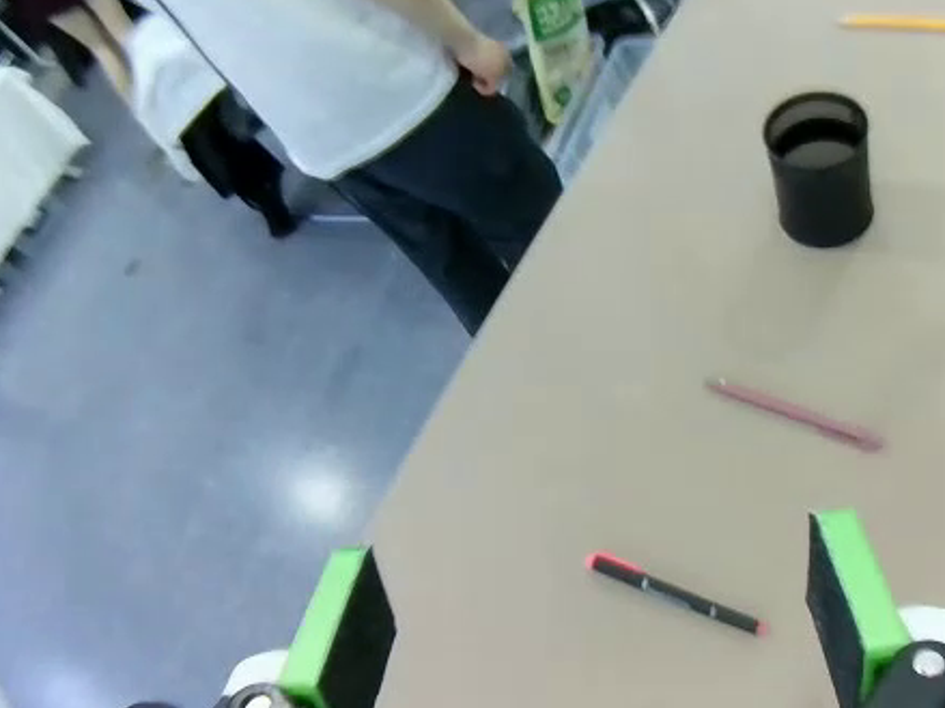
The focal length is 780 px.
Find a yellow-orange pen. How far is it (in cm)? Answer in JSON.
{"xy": [913, 24], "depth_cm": 72.3}
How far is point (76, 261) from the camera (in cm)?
292.3
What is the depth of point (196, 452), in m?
2.066
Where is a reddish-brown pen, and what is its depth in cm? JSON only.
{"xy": [855, 435], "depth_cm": 53.2}
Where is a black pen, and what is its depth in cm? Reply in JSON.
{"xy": [608, 564], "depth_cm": 53.8}
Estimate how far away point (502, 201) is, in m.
1.298
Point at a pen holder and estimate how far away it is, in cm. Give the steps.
Position in the image: (812, 132)
Opposite edges: (813, 93), (824, 245)
Size in pixels = sqrt((824 - 813)**2 + (245 - 93)**2) = 152 px
Actual size ~ 12.4 cm
Distance = focal length * actual size / size in pixels = 780 * 12.4 / 152 = 63.6 cm
